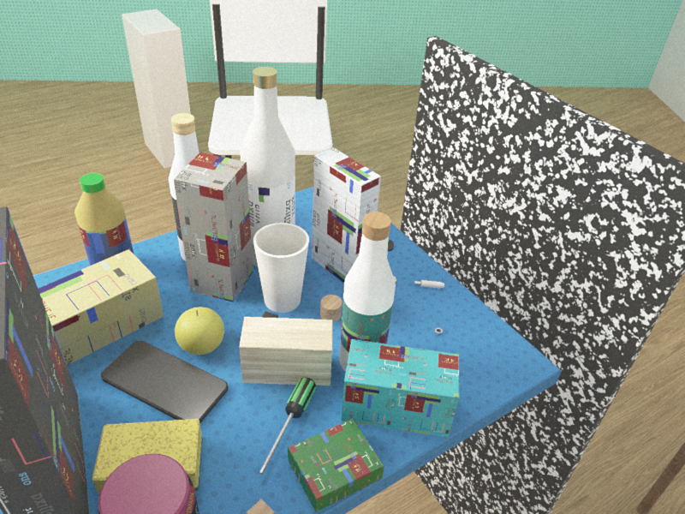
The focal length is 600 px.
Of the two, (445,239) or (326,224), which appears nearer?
(326,224)

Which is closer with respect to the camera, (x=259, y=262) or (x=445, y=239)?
(x=259, y=262)

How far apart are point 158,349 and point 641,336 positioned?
694 mm

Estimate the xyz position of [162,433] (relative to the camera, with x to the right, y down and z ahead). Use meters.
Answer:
(-0.197, 0.192, 0.660)

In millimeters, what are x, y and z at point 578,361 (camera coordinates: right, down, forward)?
(401, 177, 1026)

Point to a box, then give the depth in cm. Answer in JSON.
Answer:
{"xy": [101, 304], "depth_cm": 75.8}

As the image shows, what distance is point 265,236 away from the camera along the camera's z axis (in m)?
0.835

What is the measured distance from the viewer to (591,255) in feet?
3.053

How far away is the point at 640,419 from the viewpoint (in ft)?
6.159

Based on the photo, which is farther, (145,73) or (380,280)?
(145,73)

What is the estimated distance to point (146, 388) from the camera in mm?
740

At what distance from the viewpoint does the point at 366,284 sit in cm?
68.5

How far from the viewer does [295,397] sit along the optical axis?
2.374 ft

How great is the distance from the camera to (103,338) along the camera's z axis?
2.589 feet

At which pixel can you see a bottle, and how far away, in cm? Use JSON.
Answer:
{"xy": [368, 289], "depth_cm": 68.6}

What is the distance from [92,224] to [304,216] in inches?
13.87

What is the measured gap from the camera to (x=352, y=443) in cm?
67.4

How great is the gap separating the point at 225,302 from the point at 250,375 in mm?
153

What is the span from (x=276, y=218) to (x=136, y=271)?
20.5 centimetres
